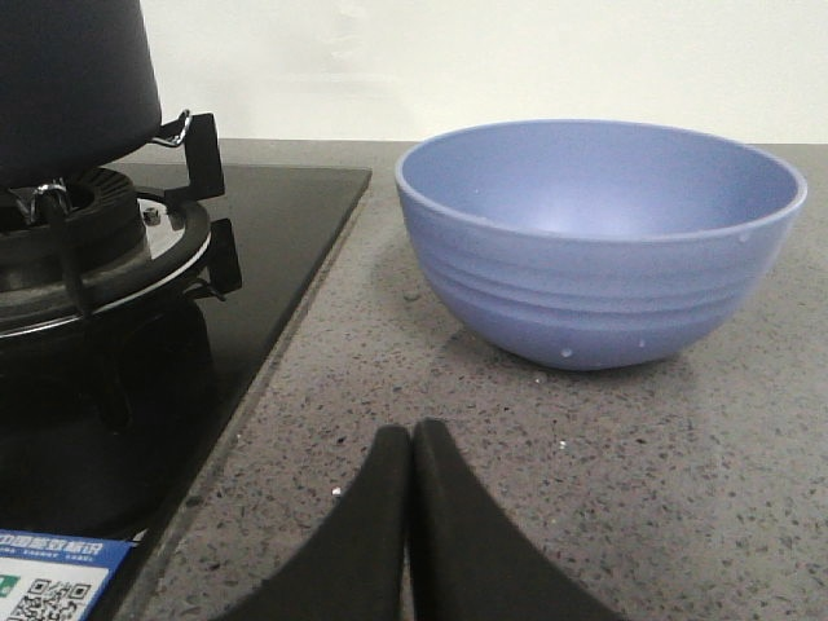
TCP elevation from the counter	6.3 cm.
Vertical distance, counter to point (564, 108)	2.2 cm.
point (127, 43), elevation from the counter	11.3 cm.
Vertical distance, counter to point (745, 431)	0.0 cm.
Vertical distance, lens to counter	14.7 cm.
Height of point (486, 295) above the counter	4.5 cm.
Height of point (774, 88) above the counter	3.5 cm.
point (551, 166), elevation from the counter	5.2 cm.
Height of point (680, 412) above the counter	0.0 cm.
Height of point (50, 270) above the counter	2.2 cm.
